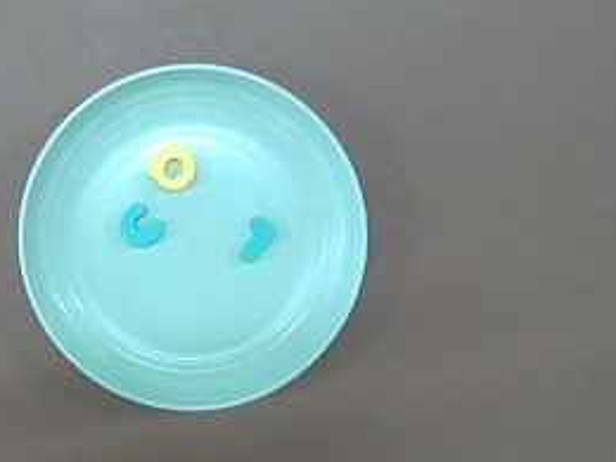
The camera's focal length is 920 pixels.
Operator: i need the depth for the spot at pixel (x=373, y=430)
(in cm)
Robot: 57.1 centimetres
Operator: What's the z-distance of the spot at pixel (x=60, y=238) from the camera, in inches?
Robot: 20.3 inches
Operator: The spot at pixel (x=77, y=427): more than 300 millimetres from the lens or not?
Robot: yes
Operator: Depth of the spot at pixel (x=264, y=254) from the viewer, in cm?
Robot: 54.4 centimetres
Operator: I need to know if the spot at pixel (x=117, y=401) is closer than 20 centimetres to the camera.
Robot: no
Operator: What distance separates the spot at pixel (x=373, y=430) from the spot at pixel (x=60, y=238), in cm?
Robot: 22.4 centimetres
